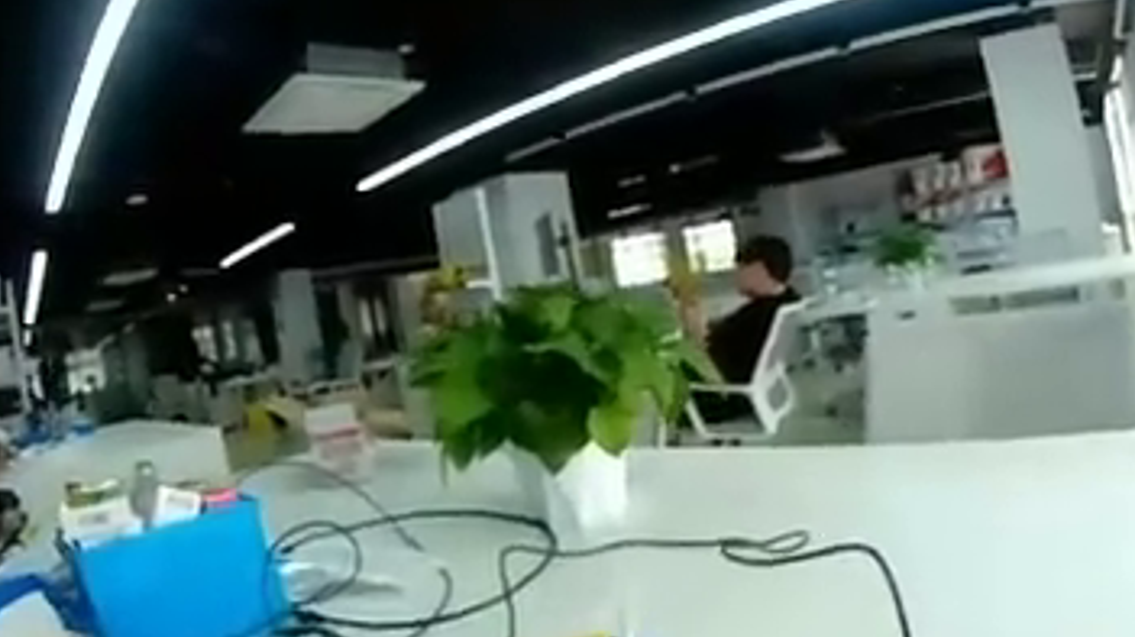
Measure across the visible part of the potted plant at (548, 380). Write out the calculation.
Physical size ≈ 24.3 cm
Opposite edges: (461, 322), (633, 437)
Size in the image = √((633 − 461)² + (437 − 322)²) = 207 px
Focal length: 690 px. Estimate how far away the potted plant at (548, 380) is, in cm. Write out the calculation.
Distance from the camera = focal length × physical size ÷ size in the image = 690 × 24.3 ÷ 207 = 81.0 cm
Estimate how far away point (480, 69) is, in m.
4.112
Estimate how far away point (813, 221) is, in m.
5.223
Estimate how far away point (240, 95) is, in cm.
357.4
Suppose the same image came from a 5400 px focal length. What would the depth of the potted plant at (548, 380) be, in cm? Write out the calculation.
Distance from the camera = focal length × physical size ÷ size in the image = 5400 × 24.3 ÷ 207 = 633.9 cm
